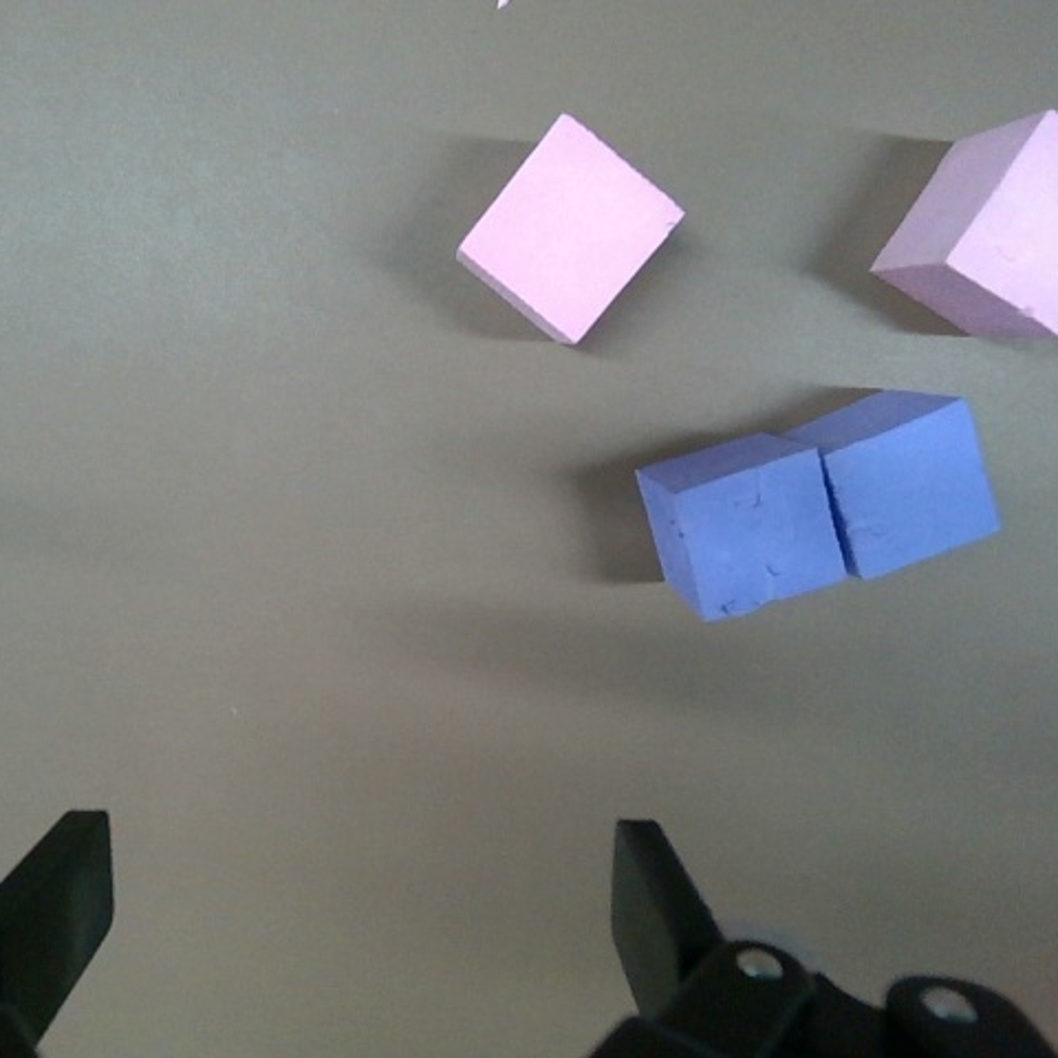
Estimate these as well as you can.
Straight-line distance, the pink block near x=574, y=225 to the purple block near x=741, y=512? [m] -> around 0.134 meters
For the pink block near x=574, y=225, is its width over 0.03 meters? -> yes
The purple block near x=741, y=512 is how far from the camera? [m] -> around 0.351 meters
